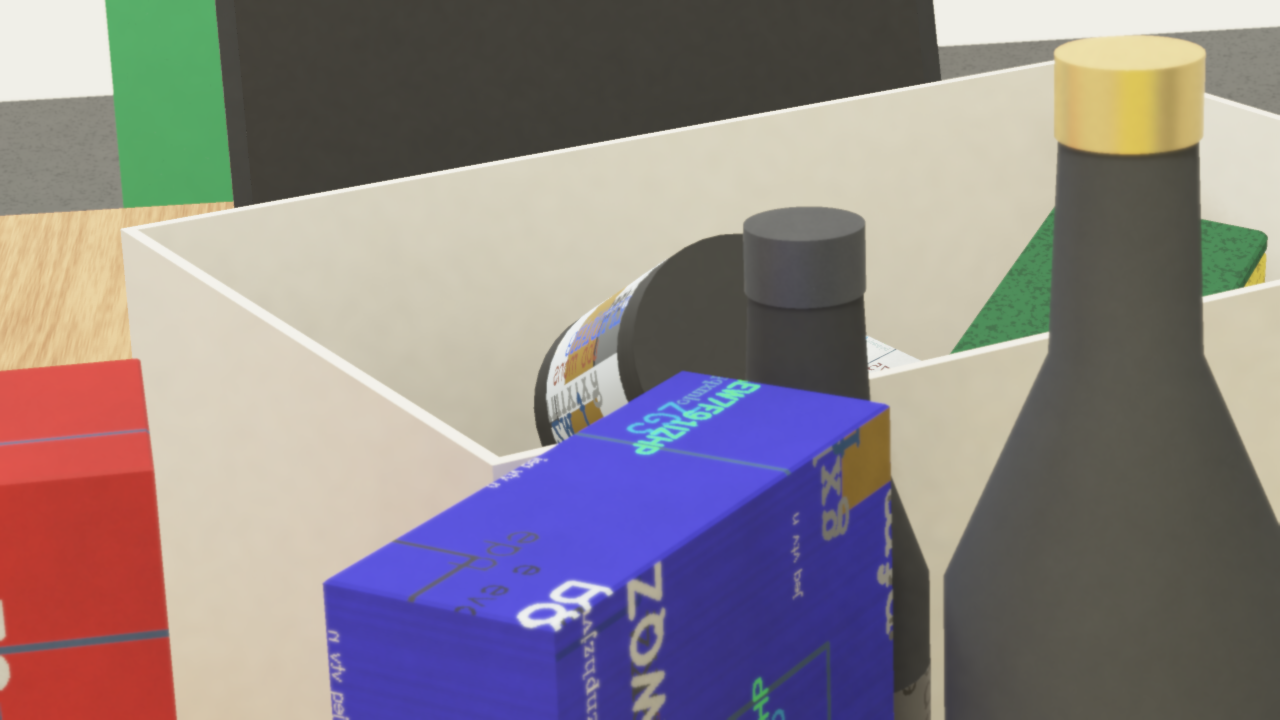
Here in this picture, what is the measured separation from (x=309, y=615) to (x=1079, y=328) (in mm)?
353

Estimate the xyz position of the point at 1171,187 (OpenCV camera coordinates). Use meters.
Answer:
(0.106, -0.034, 0.641)

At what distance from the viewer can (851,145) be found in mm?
1152

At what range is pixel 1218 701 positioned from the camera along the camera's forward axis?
65.3 cm

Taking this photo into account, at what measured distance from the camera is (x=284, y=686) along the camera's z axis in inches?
38.26

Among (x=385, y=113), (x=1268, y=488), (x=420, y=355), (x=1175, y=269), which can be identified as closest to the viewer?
(x=1175, y=269)

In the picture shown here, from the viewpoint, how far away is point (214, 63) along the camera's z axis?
3.456 metres

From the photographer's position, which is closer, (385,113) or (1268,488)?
(1268,488)

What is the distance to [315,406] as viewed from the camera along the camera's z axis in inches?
35.67

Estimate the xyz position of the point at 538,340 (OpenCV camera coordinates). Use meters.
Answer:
(-0.035, -0.007, 1.108)

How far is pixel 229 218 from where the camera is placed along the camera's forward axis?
3.404 feet

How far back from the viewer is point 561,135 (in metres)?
1.573

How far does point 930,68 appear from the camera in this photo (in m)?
1.603

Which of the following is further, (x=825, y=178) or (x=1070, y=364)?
(x=825, y=178)

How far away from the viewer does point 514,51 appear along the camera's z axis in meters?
1.571

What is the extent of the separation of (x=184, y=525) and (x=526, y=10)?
60.0 cm

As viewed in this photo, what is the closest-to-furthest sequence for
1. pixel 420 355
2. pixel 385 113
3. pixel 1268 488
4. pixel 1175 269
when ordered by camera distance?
pixel 1175 269
pixel 1268 488
pixel 420 355
pixel 385 113

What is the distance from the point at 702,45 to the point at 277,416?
2.256 ft

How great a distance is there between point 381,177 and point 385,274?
49.3cm

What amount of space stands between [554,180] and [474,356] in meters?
0.066

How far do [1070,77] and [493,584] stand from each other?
0.506 feet

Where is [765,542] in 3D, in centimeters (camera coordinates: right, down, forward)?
(2.7, 4.0, 70.2)
